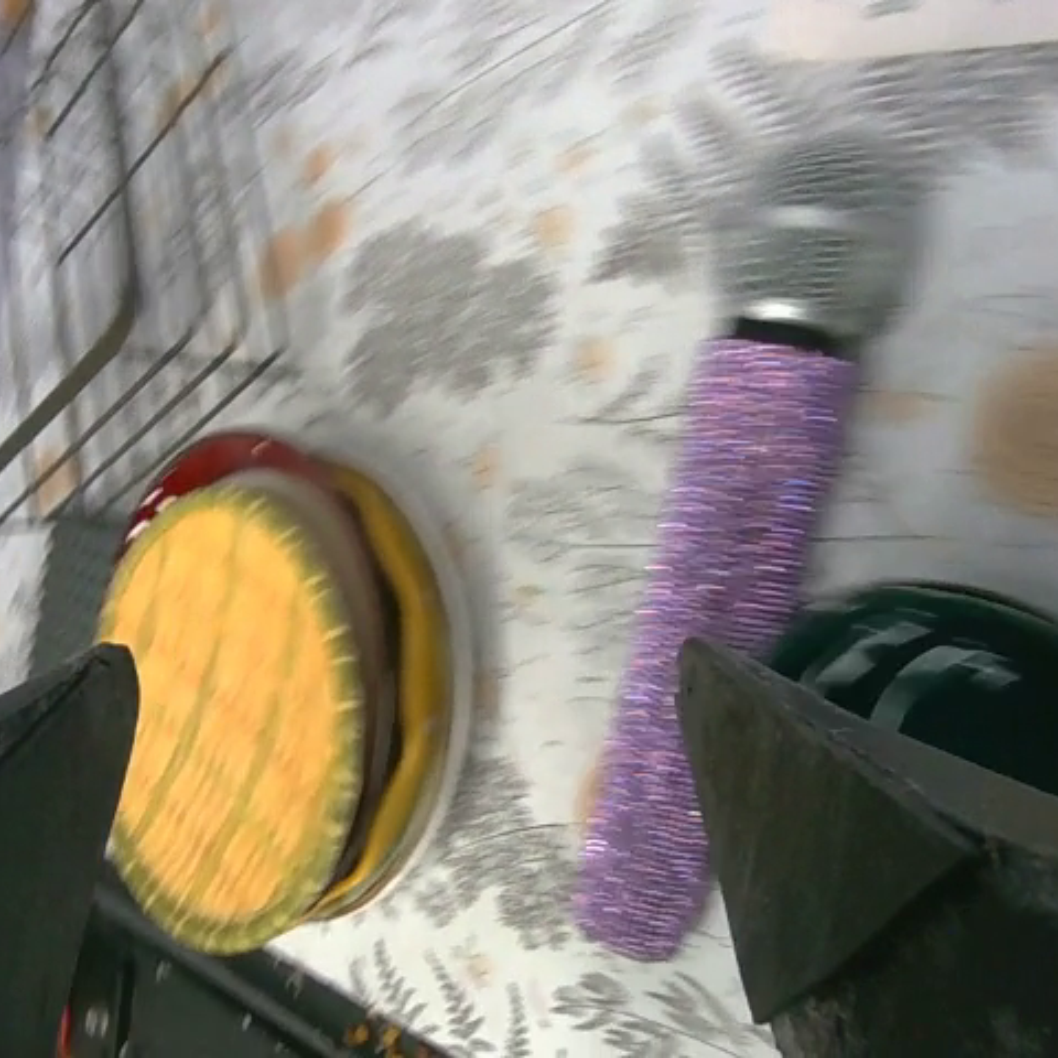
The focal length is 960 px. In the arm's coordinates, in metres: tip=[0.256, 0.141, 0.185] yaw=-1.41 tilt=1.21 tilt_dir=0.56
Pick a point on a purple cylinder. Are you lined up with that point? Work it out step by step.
Purple cylinder: pixel (768, 391)
Spot straight below the gripper: (862, 669)
Gap right in the image ≈ -0.003 m
Gap up in the image ≈ 0.074 m
Image right, in the arm's axes = (cos(yaw), sin(yaw)) = (cos(-1.41), sin(-1.41)) = (0.160, -0.987)
Image up, in the arm's axes = (-sin(yaw), cos(yaw)) = (0.987, 0.160)
Move = gap right × image right + gap up × image up = -0.003 × (0.160, -0.987) + 0.074 × (0.987, 0.160) = (0.073, 0.015) m
Goal = tip + move = (0.256, 0.141) + (0.073, 0.015) = (0.329, 0.156) m
Distance to move = √(0.073² + 0.015²) = 0.075 m
Lined up (within 0.02 m)? 0.075 ≥ 0.02, so no
